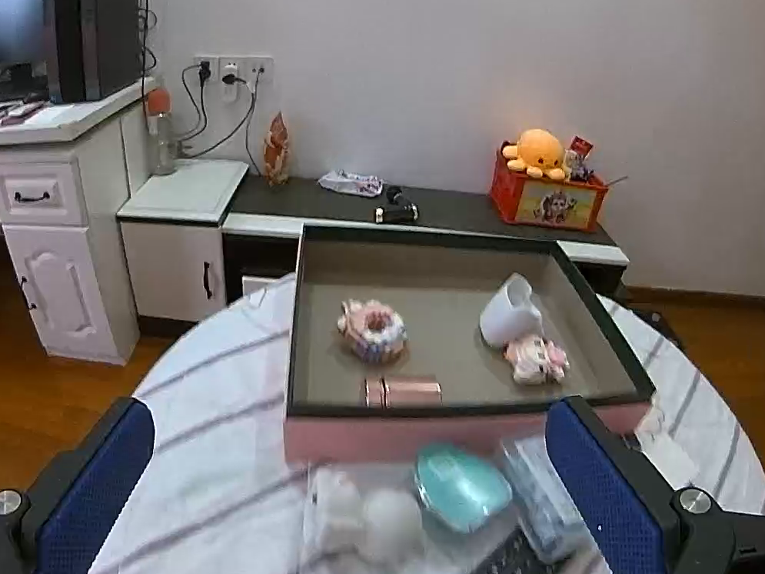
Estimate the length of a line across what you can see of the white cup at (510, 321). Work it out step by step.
True size ≈ 4.7 cm
Endpoints: (498, 290), (517, 339)
Apparent size = √((517 − 498)² + (339 − 290)²) = 53 px
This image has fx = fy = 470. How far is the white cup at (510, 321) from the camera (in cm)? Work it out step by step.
Distance from the camera = focal length × true size ÷ apparent size = 470 × 4.7 ÷ 53 = 41.7 cm
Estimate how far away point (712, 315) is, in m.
1.714
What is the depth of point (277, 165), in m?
1.405
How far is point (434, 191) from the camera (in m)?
1.522
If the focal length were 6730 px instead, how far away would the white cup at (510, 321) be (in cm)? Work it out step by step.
Distance from the camera = focal length × true size ÷ apparent size = 6730 × 4.7 ÷ 53 = 596.8 cm
